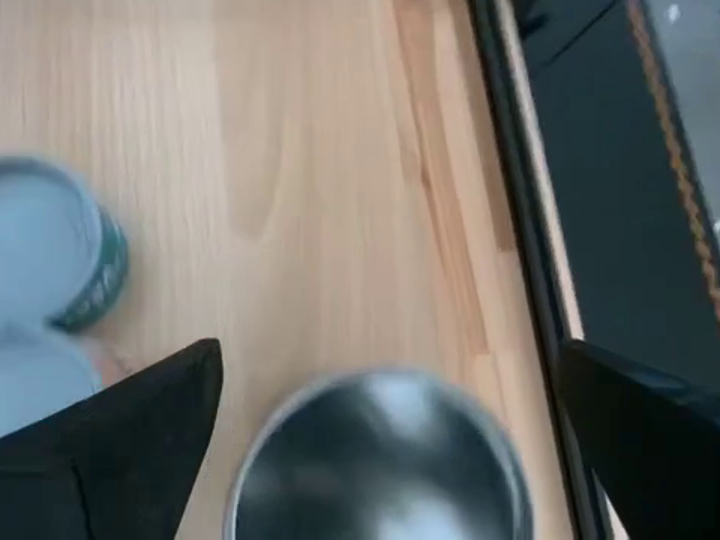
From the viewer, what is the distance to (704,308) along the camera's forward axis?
127.4cm

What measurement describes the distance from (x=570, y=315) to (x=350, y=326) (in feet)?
0.74

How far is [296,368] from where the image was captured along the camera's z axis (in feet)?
0.67

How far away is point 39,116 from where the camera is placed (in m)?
0.21

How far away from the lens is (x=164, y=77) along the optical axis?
0.22 m

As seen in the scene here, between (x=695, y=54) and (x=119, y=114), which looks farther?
(x=695, y=54)

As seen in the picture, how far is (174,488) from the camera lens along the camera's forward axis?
0.08 metres

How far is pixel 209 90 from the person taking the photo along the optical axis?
0.737ft

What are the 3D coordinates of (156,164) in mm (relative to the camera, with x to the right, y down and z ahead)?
(-90, -47, 214)

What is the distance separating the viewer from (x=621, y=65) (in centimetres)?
137.1

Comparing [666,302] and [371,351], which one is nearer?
[371,351]

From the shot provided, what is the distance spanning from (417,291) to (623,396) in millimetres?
136

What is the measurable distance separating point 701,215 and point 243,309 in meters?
1.51

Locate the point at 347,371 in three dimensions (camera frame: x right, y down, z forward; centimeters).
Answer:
(-0.5, 4.3, 20.5)

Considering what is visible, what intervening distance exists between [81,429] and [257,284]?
146mm

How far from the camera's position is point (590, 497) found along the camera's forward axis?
33.8cm

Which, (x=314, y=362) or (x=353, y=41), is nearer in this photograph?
(x=314, y=362)
